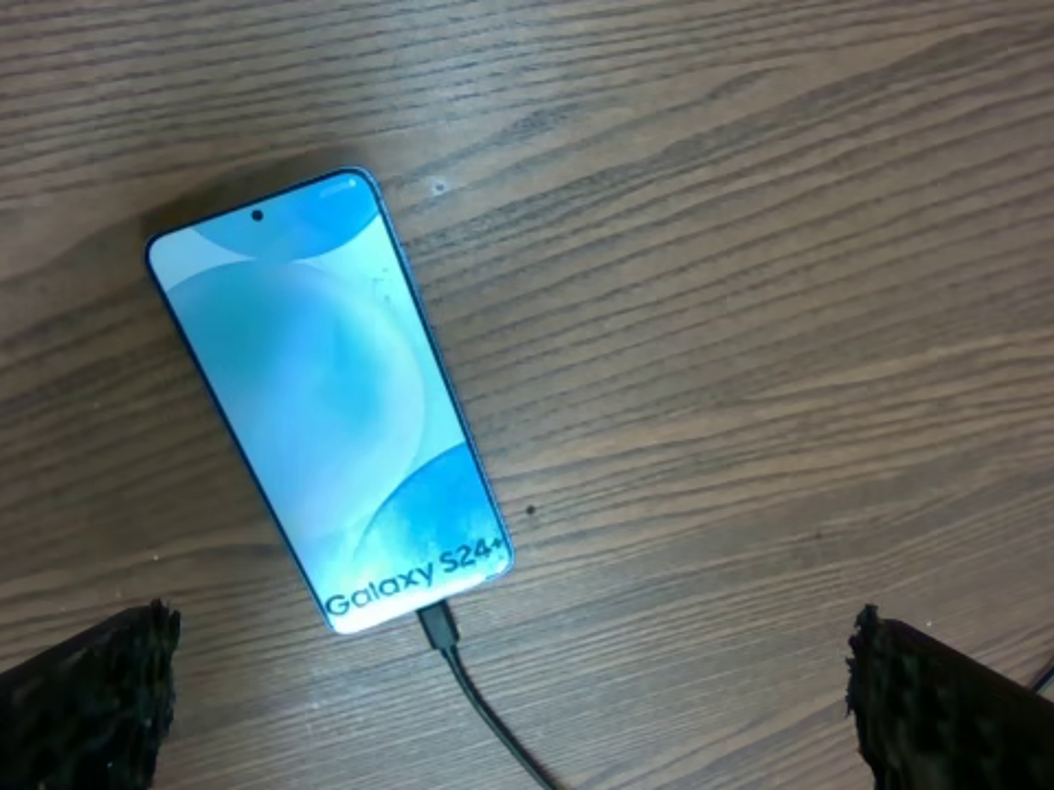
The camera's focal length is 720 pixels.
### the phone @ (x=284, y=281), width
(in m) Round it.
0.07

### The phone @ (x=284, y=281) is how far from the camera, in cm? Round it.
23

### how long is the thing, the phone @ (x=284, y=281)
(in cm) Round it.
16

